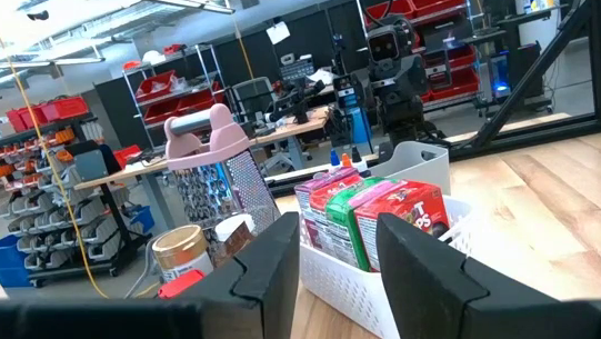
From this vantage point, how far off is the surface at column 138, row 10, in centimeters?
Depth: 458.3 cm.
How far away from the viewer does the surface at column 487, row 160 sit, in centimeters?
Maybe 67.0 cm.
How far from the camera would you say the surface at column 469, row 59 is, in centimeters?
Looks like 405.6 cm.
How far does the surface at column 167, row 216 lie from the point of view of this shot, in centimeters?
Its depth is about 296.3 cm.
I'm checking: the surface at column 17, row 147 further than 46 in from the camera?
yep
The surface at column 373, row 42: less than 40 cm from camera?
nope
